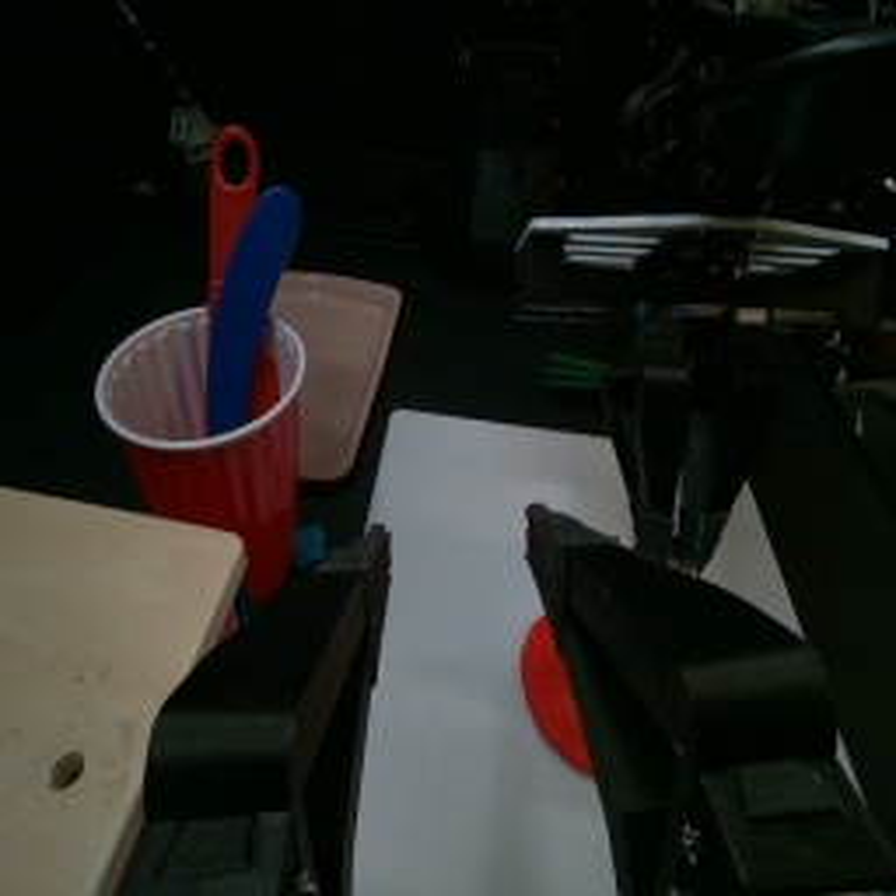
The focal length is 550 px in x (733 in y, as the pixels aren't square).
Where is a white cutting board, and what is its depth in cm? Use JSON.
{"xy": [463, 792], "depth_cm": 25.7}
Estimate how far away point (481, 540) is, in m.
0.351
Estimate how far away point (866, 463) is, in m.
0.422
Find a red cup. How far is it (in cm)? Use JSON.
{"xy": [152, 390], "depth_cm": 28.5}
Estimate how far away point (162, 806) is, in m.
0.069
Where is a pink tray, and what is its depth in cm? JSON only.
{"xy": [348, 323], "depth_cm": 49.2}
